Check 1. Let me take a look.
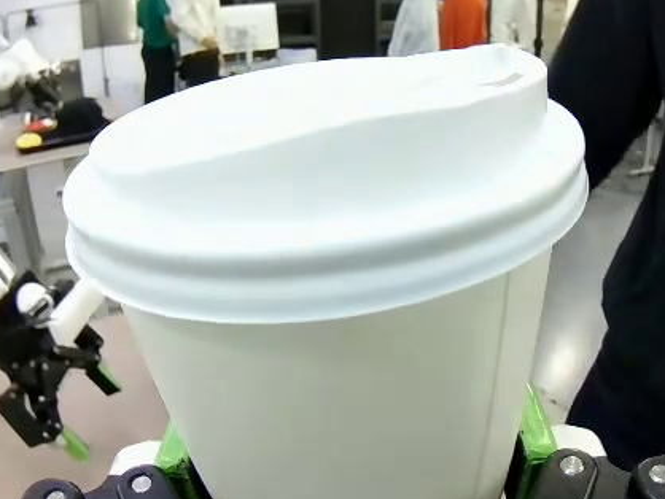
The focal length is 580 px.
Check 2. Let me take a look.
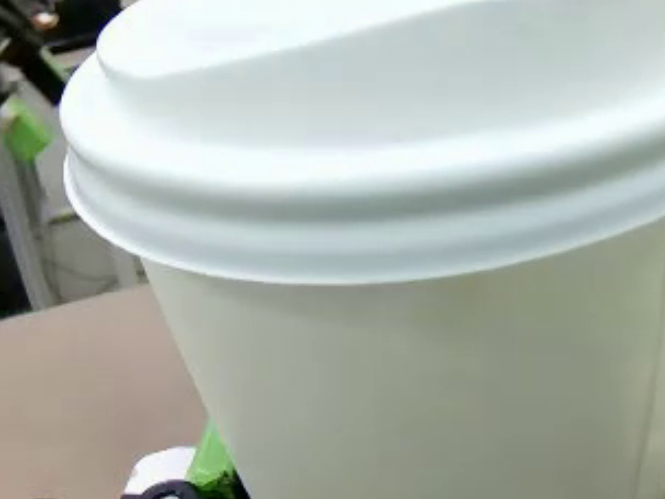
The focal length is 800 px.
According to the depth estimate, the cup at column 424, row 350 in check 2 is 0.07 meters from the camera.
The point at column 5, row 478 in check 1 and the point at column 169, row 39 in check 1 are 4.32 meters apart.
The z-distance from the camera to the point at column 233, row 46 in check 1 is 4.86 meters.
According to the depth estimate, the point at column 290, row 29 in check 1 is 6.57 meters from the camera.
